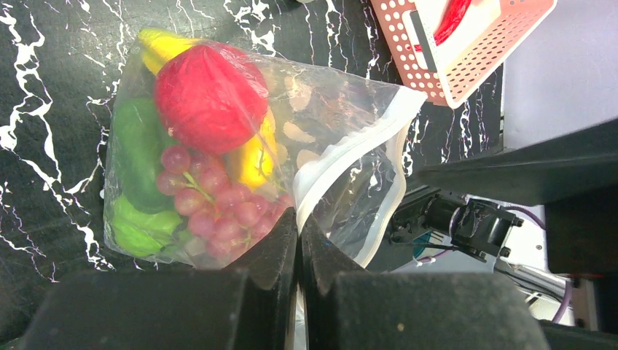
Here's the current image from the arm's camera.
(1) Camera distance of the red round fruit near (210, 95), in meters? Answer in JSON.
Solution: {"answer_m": 0.187}
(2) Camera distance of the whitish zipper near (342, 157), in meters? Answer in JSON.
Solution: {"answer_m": 0.119}
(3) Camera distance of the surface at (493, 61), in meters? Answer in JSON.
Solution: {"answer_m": 0.469}
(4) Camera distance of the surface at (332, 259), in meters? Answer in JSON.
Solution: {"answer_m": 0.086}
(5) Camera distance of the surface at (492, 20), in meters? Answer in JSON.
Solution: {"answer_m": 0.552}
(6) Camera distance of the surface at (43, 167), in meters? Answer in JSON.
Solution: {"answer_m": 0.281}
